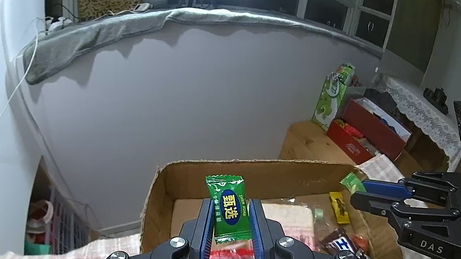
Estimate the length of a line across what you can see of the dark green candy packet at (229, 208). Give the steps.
True size ≈ 4.4 cm
Endpoints: (224, 175), (234, 241)
Apparent size = √((234 - 224)² + (241 - 175)²) = 67 px
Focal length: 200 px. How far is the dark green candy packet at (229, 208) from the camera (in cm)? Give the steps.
Depth = focal length × true size / apparent size = 200 × 4.4 / 67 = 13.1 cm
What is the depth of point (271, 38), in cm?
52.9
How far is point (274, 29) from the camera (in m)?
0.511
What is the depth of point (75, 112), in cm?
40.8
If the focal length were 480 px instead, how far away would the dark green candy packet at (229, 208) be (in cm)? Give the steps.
Depth = focal length × true size / apparent size = 480 × 4.4 / 67 = 31.5 cm
